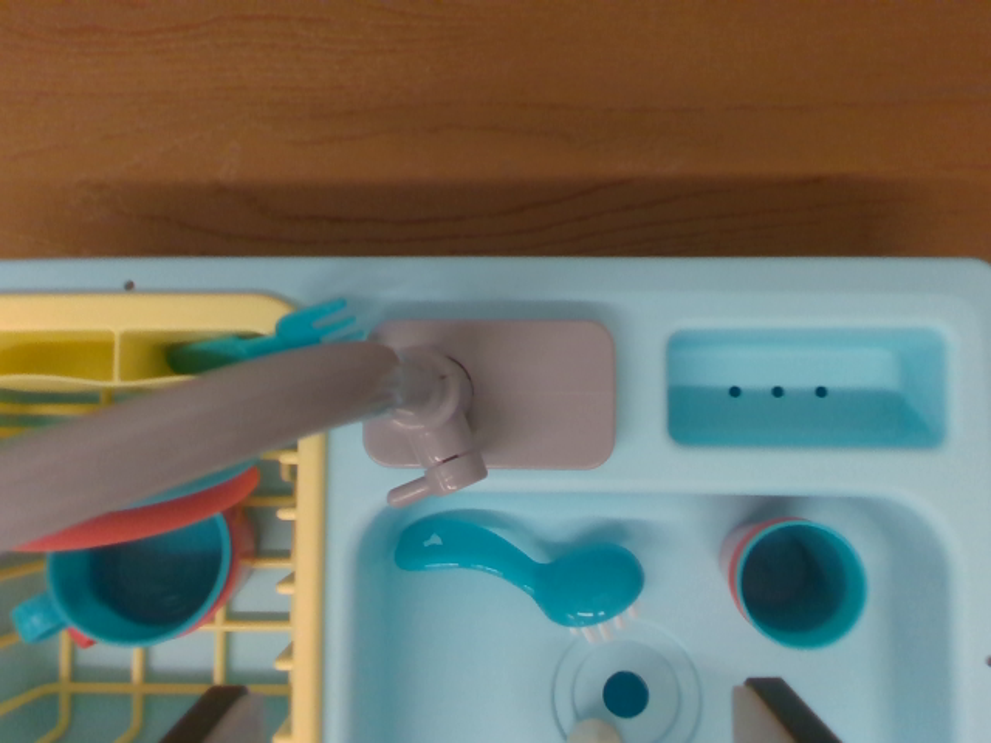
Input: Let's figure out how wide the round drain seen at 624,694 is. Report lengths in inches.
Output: About 0.7 inches, judging by the image.
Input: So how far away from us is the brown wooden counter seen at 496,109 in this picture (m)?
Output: I'd estimate 0.436 meters.
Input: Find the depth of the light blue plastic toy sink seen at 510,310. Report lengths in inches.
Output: I'd estimate 12.9 inches.
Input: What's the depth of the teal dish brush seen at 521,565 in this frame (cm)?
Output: About 36.8 centimeters.
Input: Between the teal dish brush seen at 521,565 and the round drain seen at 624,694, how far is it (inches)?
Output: Looks like 2.7 inches.
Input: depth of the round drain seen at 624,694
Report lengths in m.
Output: It's 0.379 meters away.
